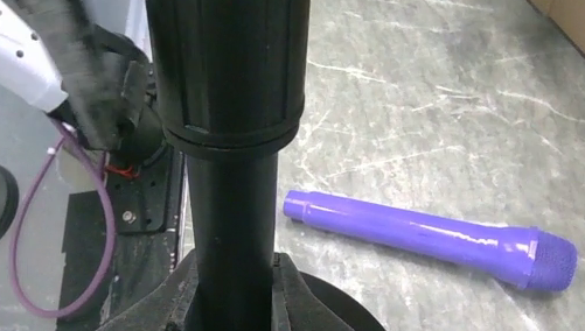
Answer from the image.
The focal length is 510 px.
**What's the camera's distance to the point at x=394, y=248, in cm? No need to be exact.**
Estimated at 45 cm.

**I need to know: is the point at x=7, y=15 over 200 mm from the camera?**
Yep.

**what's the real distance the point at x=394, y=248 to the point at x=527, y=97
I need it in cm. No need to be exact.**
About 19 cm, straight-line.

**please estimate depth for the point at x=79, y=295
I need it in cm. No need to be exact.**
Depth: 48 cm.

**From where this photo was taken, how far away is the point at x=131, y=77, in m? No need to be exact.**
I'd say 0.43 m.

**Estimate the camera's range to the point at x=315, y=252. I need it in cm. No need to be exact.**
Approximately 46 cm.

